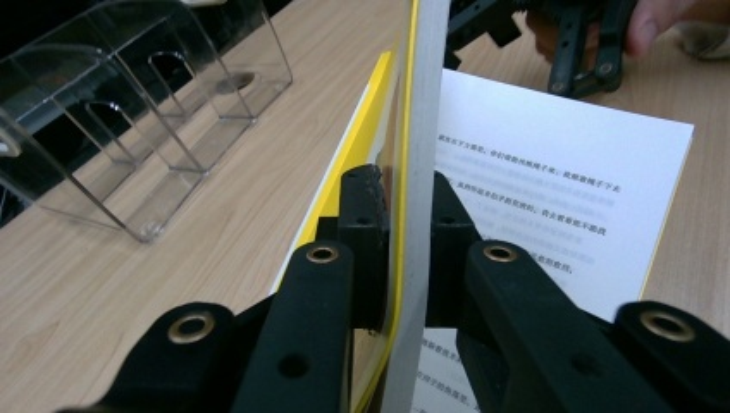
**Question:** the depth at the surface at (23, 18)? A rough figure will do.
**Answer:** 1529 mm.

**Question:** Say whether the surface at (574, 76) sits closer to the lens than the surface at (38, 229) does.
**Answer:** Yes.

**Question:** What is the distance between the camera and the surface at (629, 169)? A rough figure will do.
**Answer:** 152 mm.

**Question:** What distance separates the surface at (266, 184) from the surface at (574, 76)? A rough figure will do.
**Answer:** 232 mm.

